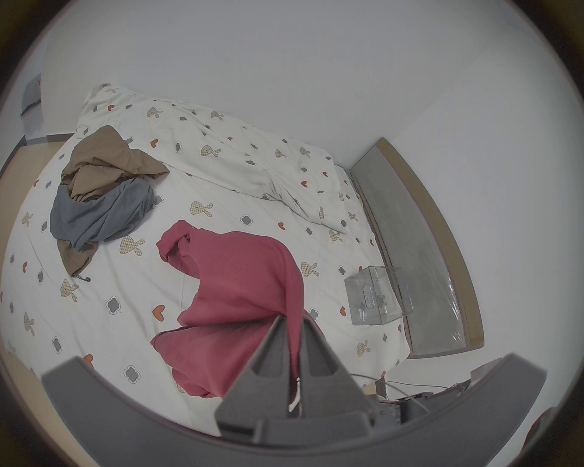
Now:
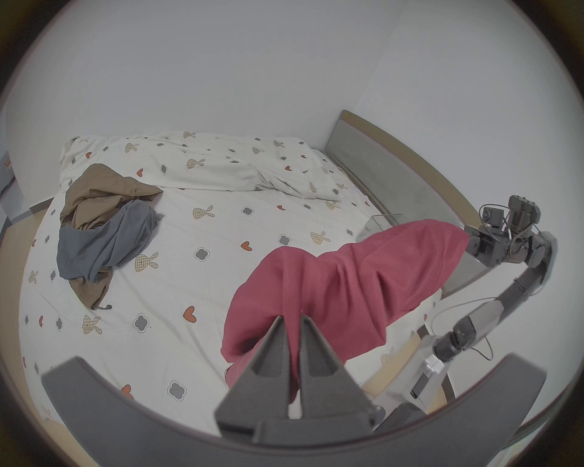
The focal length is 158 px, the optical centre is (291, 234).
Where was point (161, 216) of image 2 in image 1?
[158, 200]
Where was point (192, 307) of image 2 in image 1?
[162, 306]
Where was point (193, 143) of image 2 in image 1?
[218, 126]
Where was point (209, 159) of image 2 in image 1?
[226, 151]
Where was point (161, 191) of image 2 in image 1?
[166, 172]
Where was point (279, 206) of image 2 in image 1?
[280, 223]
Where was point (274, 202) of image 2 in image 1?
[277, 218]
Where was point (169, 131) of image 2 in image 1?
[198, 105]
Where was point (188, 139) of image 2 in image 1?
[214, 120]
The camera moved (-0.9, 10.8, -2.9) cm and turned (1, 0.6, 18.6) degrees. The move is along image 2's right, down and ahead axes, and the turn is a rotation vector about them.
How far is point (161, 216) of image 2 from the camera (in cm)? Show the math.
Match in image 1: (158, 200)
Lens distortion: too large to triangulate
Estimated depth ≈ 47.0 cm
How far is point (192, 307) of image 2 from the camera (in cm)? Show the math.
Match in image 1: (162, 306)
Lens distortion: too large to triangulate
Estimated depth ≈ 34.4 cm
